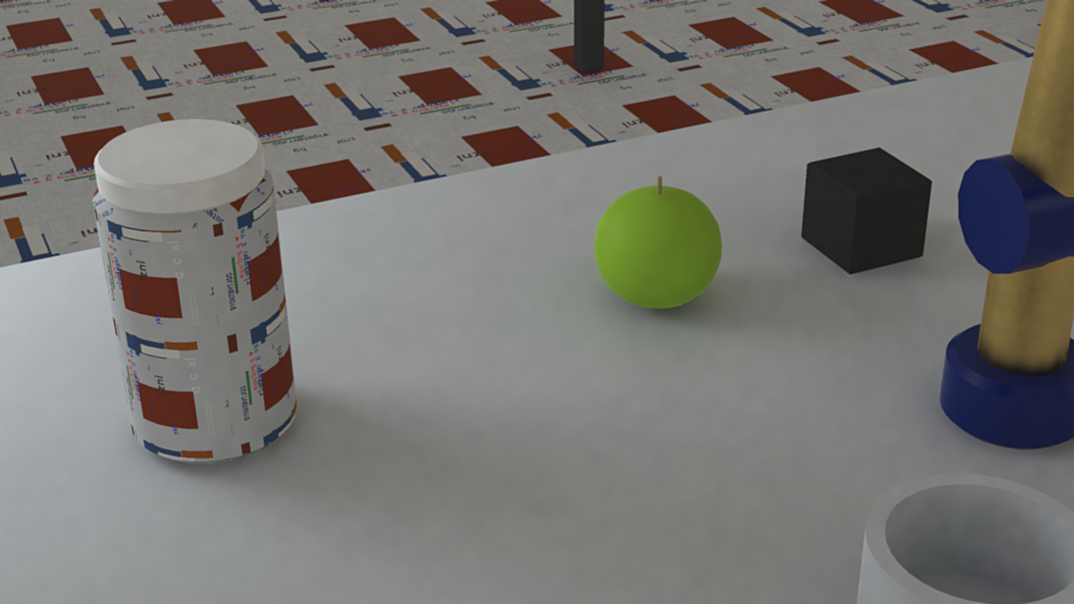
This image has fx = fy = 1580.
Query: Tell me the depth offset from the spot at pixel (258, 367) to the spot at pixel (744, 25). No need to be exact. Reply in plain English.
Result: That's about 232 centimetres.
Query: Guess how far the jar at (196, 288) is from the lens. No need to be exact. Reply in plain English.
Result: 71 centimetres from the camera.
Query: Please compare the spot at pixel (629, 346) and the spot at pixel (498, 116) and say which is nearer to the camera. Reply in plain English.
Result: The spot at pixel (629, 346) is closer to the camera.
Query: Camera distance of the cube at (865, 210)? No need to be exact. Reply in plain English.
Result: Close to 90 centimetres.
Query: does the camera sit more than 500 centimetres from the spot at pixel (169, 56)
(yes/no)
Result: no
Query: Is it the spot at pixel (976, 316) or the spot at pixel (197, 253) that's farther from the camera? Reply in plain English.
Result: It would be the spot at pixel (976, 316).
